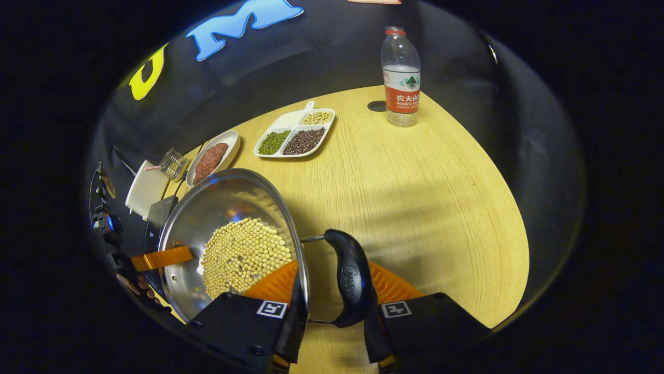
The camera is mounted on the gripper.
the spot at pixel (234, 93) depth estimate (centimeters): 38
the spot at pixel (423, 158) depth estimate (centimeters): 22
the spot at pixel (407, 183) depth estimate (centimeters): 21
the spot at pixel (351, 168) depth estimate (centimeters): 25
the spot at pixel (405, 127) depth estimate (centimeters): 27
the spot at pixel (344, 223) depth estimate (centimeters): 20
